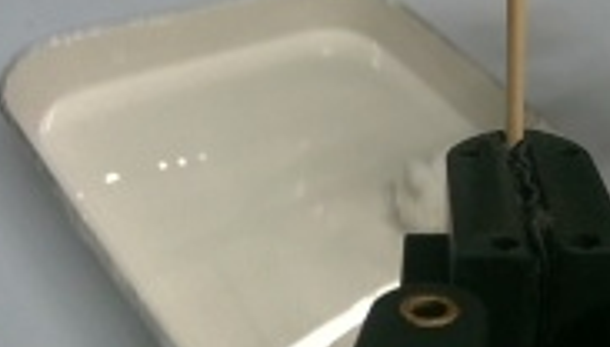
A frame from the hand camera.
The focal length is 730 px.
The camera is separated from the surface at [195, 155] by 24.0 cm.
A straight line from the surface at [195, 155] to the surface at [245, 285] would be 5.3 cm long.
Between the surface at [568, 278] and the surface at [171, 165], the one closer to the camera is the surface at [568, 278].
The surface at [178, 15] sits 26.4 cm from the camera.
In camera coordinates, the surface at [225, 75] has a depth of 27.0 cm.
